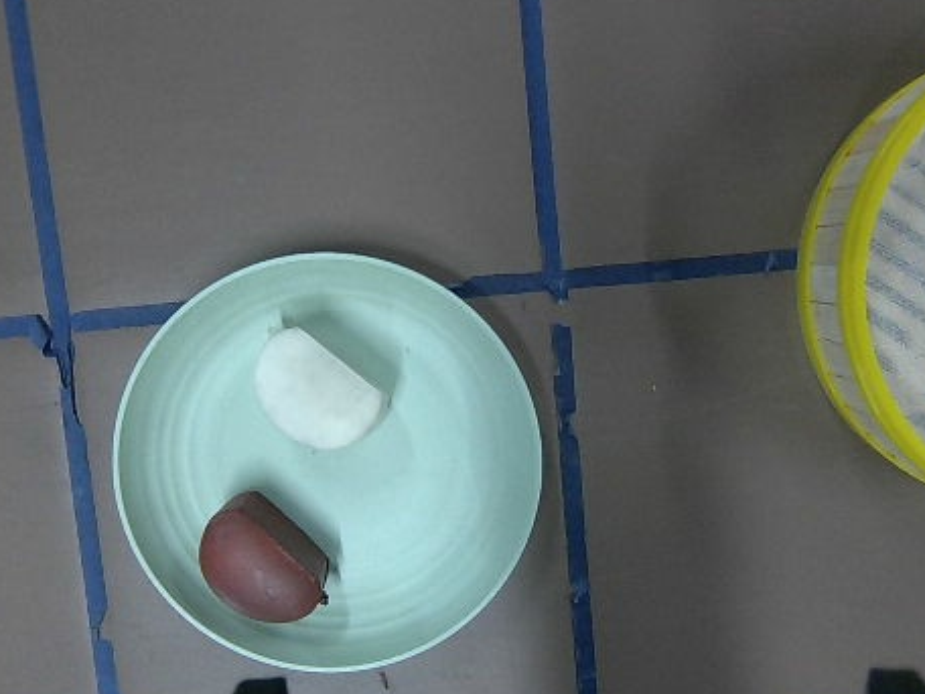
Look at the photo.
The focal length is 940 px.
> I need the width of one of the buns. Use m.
About 0.065 m
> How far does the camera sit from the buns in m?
About 0.434 m
